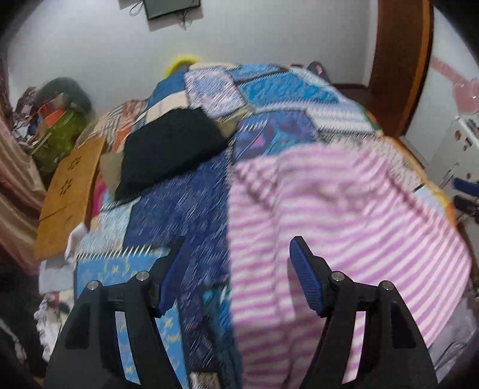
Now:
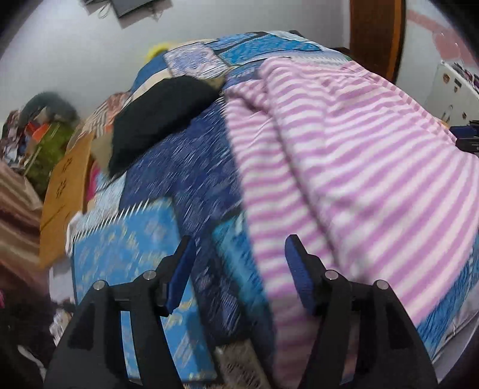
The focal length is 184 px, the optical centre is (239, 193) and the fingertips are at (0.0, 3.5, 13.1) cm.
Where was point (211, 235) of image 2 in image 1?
[201, 296]
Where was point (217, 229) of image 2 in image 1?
[207, 293]
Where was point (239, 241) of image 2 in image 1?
[221, 307]
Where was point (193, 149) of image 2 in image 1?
[195, 203]
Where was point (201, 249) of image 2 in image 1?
[191, 302]
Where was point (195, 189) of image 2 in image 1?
[193, 249]
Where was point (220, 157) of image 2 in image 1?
[218, 229]
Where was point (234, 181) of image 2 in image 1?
[225, 259]
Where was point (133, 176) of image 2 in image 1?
[139, 214]
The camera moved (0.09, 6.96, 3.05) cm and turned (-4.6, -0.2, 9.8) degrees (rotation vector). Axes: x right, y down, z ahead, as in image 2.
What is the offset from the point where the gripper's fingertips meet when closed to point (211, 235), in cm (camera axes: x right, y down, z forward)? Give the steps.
In image 1: (201, 296)
Lens distortion: too large to triangulate
Depth ≈ 16.4 cm
Right of the camera ≈ -2.6 cm
Down from the camera ≈ 3.9 cm
Offset = (right, down, depth) - fingertips = (-2.6, 3.9, 16.4) - (0.0, 3.5, 13.1) = (-2.6, 0.4, 3.3) cm
Between the fingers? no
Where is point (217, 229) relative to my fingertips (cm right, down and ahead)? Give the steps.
In image 1: (207, 293)
Lens distortion: too large to triangulate
Depth ≈ 16.3 cm
Right of the camera = (x - centre x) × depth / focal length = (217 - 239) × 16.3 / 184 = -1.9 cm
Down from the camera = (y - centre y) × depth / focal length = (229 - 193) × 16.3 / 184 = 3.2 cm
Offset = (right, down, depth) - fingertips = (-1.9, 3.2, 16.3) - (0.0, 3.5, 13.1) = (-1.9, -0.3, 3.2) cm
Between the fingers? no
